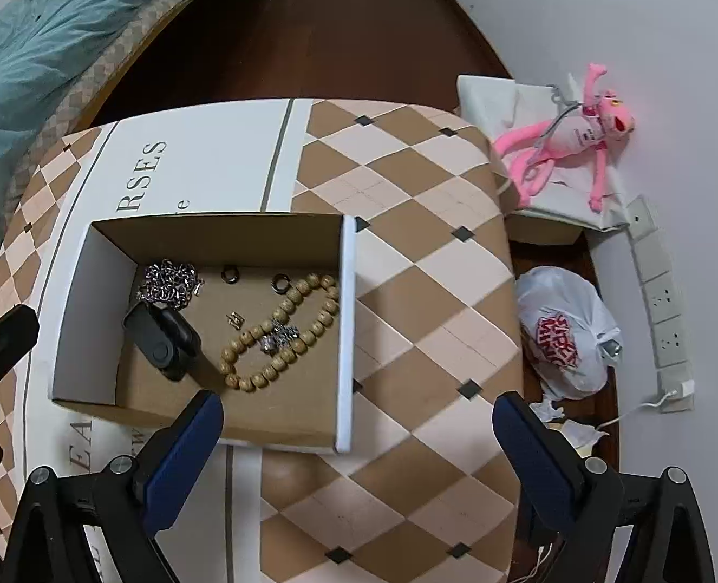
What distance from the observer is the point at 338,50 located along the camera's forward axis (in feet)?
3.466

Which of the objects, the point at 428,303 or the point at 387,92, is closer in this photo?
the point at 428,303

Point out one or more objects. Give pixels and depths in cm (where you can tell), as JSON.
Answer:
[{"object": "wooden bead bracelet", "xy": [284, 327]}, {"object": "silver chain", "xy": [170, 281]}, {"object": "tiny gold stud", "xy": [234, 319], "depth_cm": 22.1}, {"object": "open cardboard box", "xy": [346, 321], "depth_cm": 15.5}, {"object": "wall power strip", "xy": [663, 300]}, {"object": "black watch", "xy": [162, 335], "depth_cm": 16.2}]

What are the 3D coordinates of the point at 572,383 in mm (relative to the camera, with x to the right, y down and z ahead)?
(419, 178, 542)

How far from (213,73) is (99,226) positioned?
1194 millimetres

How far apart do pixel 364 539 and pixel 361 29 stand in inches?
64.21

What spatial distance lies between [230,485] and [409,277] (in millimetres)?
194

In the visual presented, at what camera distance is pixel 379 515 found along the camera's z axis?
18.4 cm

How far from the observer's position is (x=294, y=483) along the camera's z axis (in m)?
0.189

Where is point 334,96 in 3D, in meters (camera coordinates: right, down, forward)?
(-0.077, -0.633, 0.947)

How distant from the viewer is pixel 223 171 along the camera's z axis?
0.878ft

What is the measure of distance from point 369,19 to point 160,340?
166.4cm

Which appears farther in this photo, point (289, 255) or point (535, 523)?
point (535, 523)

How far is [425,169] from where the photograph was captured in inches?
11.00

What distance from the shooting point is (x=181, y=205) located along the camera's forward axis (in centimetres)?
25.4

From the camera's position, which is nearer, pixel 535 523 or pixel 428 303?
pixel 428 303

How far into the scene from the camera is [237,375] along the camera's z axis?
0.679 ft

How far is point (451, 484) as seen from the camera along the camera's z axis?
193 mm
